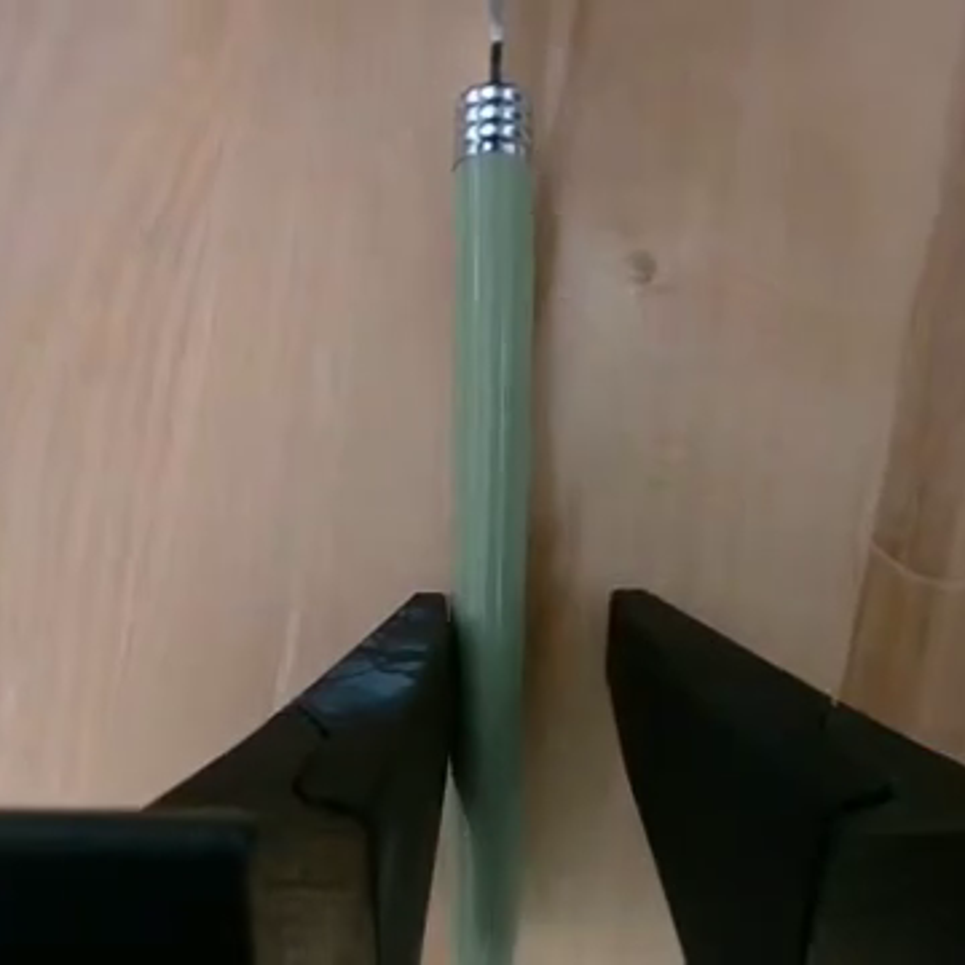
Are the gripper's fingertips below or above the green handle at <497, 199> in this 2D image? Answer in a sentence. The gripper's fingertips appear below the green handle at <497, 199> in the 2D image.
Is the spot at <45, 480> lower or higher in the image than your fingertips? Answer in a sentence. The spot at <45, 480> is higher in the image.
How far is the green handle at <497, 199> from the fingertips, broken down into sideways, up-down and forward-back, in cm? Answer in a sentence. For the tool tip to get to the green handle at <497, 199>, move it 0.4 cm left, 5.3 cm up and 1.1 cm forward.
